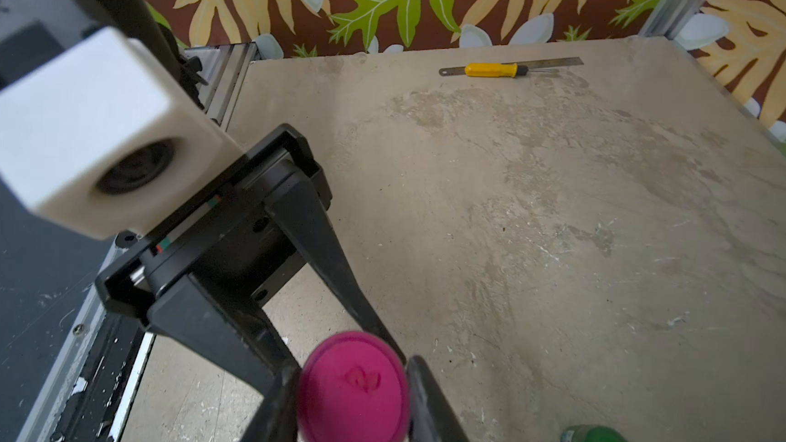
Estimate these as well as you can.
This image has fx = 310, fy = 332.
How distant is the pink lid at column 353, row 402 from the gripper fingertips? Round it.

1cm

